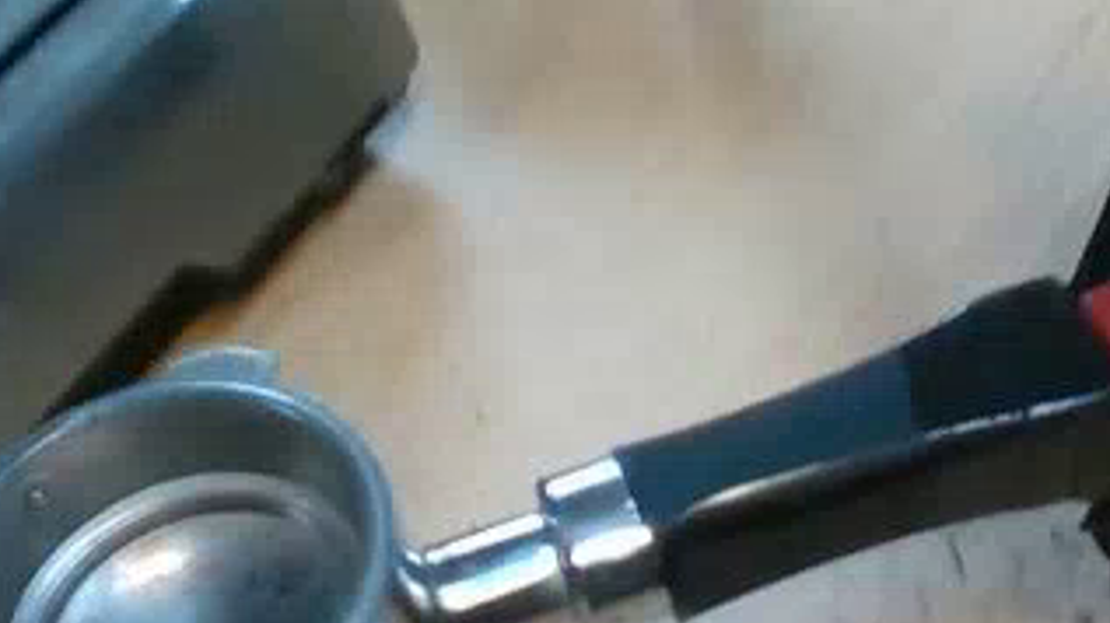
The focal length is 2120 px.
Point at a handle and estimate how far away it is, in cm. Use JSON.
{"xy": [992, 411], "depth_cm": 29.0}
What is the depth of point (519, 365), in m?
0.40
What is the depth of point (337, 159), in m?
0.42
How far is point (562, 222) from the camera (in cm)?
42.8
